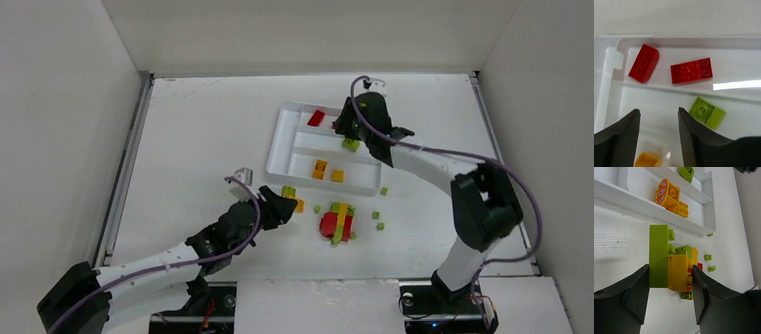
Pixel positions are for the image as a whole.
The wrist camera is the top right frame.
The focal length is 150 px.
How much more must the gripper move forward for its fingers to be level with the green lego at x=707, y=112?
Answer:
about 36 mm
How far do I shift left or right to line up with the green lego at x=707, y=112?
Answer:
68 mm to the right
